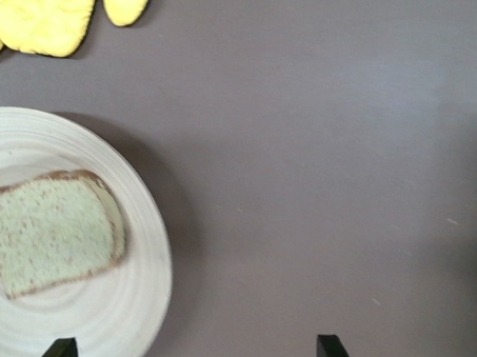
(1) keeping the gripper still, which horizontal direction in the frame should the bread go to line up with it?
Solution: right
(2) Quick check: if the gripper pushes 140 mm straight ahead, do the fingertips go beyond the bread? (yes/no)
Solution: no
